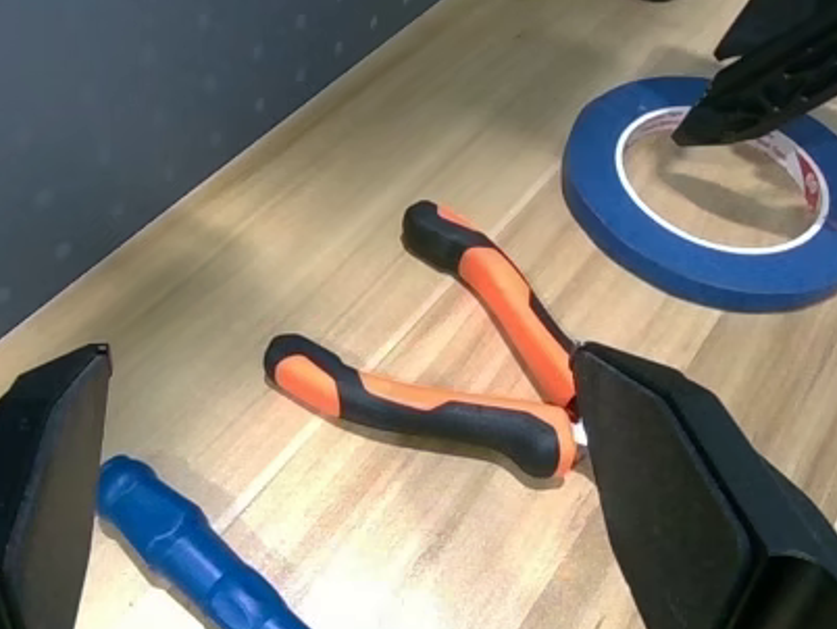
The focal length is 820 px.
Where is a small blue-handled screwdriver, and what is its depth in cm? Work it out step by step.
Location: (157, 519)
Edges: (194, 605), (240, 559)
Apparent size = √((240 − 194)² + (605 − 559)²) = 65 px
Actual size ≈ 1.7 cm
Depth = focal length × actual size / apparent size = 820 × 1.7 / 65 = 21.4 cm
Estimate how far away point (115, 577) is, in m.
0.239
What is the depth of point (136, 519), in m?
0.227
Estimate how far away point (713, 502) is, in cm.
9.0
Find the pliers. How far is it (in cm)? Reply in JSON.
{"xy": [540, 436], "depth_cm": 25.0}
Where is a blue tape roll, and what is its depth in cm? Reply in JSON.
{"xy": [785, 275], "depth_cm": 30.9}
